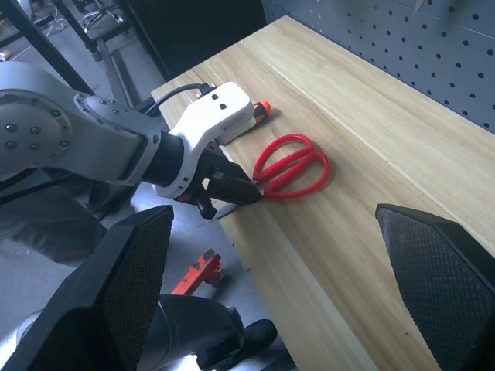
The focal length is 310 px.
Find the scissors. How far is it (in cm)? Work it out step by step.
Position in the image: (298, 161)
Edges: (263, 186), (319, 150)
Size in the image = √((319 − 263)² + (186 − 150)²) = 67 px
Actual size ≈ 7.7 cm
Depth = focal length × actual size / size in the image = 310 × 7.7 / 67 = 35.6 cm
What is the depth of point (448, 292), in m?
0.068
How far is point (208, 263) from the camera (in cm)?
88.1
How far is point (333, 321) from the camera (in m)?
0.260
